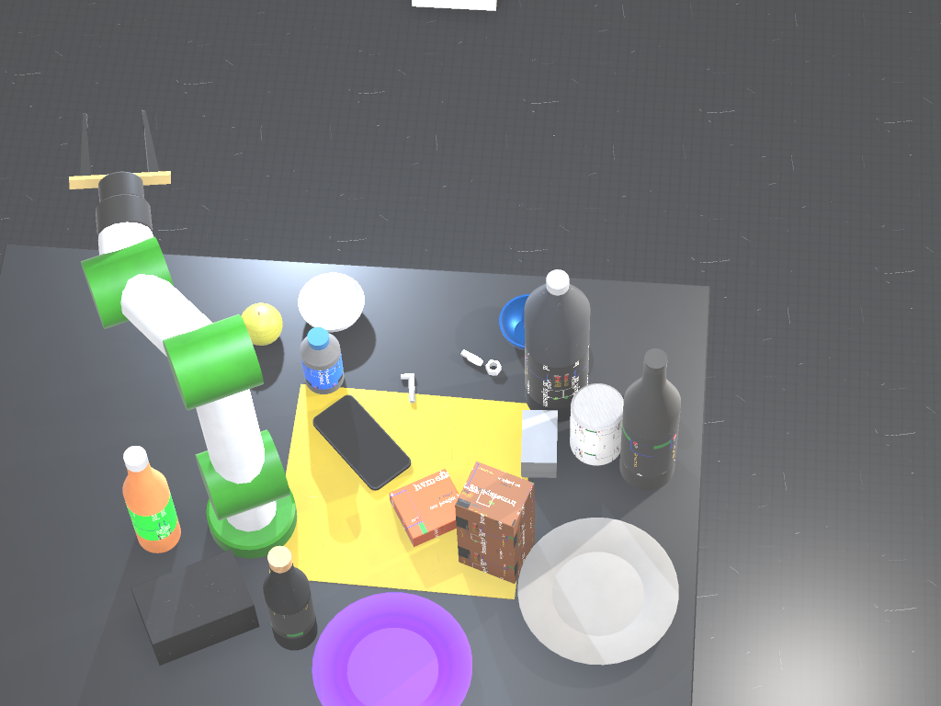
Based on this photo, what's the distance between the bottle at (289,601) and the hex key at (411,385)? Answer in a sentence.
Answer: As the crow flies, the bottle at (289,601) to the hex key at (411,385) is 1.5 ft.
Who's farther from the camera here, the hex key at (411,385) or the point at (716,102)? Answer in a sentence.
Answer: As for the hex key at (411,385) and the point at (716,102), the farther away is the point at (716,102).
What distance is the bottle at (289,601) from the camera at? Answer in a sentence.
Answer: The camera is separated from the bottle at (289,601) by 10.3 ft.
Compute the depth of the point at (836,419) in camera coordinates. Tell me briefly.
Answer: The point at (836,419) sits 13.5 ft from the camera.
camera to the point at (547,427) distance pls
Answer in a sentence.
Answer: The distance between the lens and the point at (547,427) is 11.1 ft.
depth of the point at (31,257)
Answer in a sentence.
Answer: The z-distance from the camera to the point at (31,257) is 11.8 ft.
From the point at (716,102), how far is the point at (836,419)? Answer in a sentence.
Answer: The point at (836,419) lies at a distance from the point at (716,102) of about 2.2 ft.
